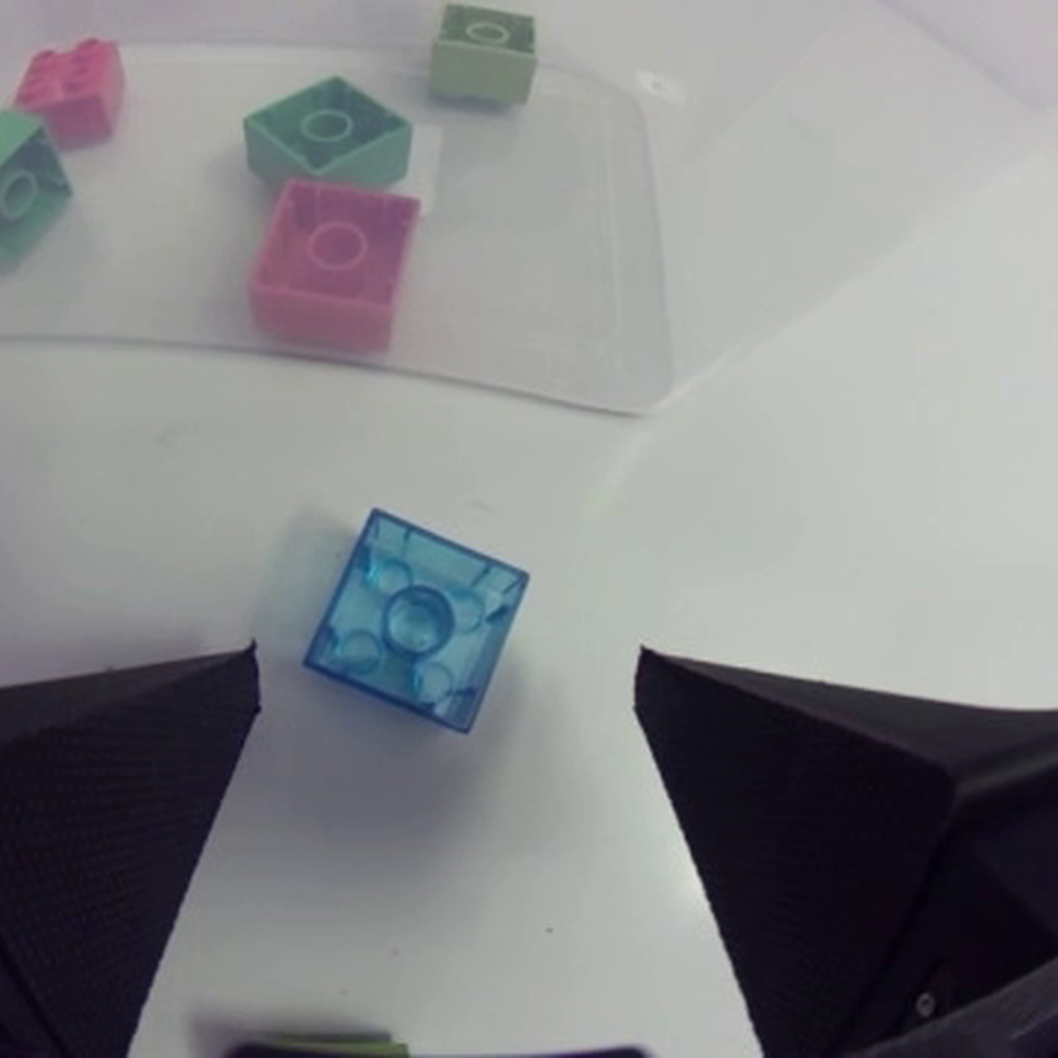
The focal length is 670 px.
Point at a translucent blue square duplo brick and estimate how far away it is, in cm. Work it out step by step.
Location: (427, 601)
Opposite edges: (338, 586), (498, 654)
Apparent size = √((498 - 338)² + (654 - 586)²) = 174 px
Actual size ≈ 3.1 cm
Depth = focal length × actual size / apparent size = 670 × 3.1 / 174 = 11.9 cm
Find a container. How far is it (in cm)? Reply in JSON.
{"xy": [739, 136], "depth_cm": 20.7}
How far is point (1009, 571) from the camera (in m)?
0.165
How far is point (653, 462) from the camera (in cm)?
15.8
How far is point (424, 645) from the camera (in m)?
0.117
